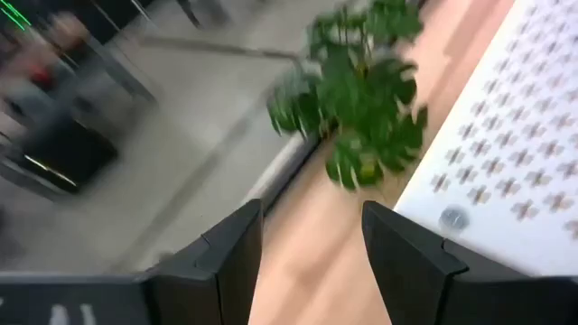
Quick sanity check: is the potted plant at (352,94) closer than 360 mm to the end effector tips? Yes
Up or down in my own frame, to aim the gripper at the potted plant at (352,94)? Up
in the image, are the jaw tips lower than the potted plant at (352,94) Yes
